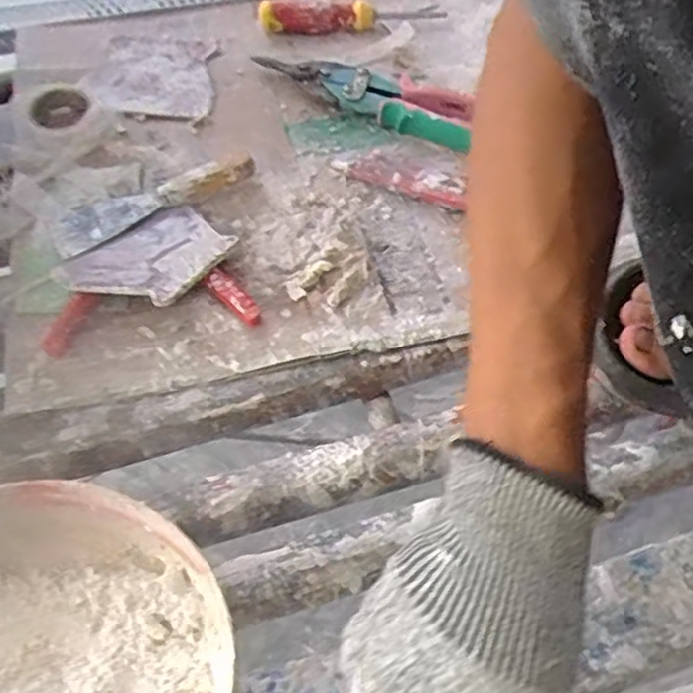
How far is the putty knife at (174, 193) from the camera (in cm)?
57.6
